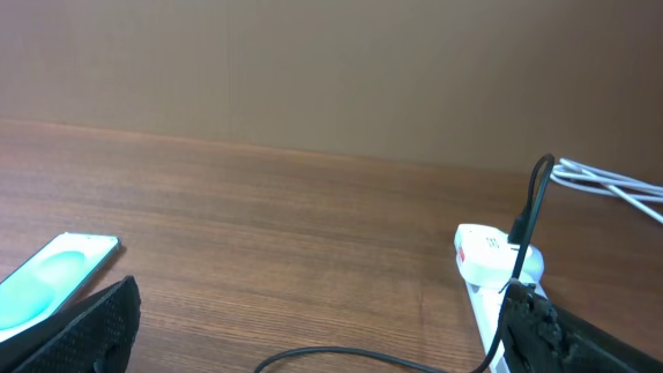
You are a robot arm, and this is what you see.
How far ahead along the tool axis is the phone @ (45, 281) from the TCP? Give it in cm. Round it. Tell me briefly.

Roughly 18 cm ahead of the tips.

I'm aiming for the phone @ (45, 281): left or right from here? Answer in a sentence.

I'm going with left.

